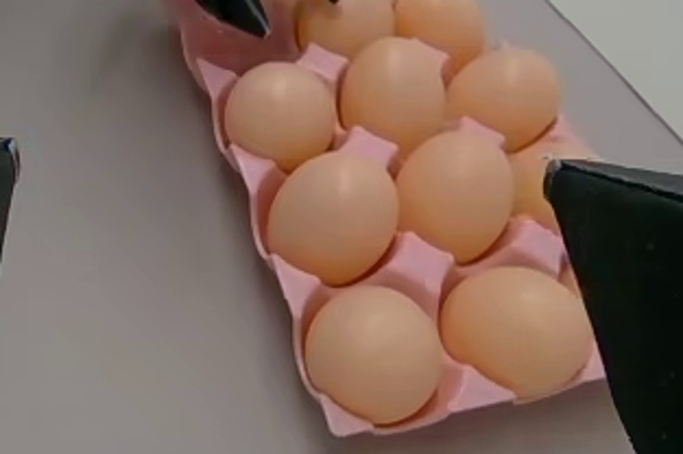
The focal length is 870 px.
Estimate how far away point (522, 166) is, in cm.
30.6
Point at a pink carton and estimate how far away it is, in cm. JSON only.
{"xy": [221, 53], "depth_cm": 34.8}
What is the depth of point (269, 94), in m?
0.299
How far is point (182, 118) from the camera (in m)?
0.352
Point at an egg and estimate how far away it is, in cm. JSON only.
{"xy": [372, 343], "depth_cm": 24.2}
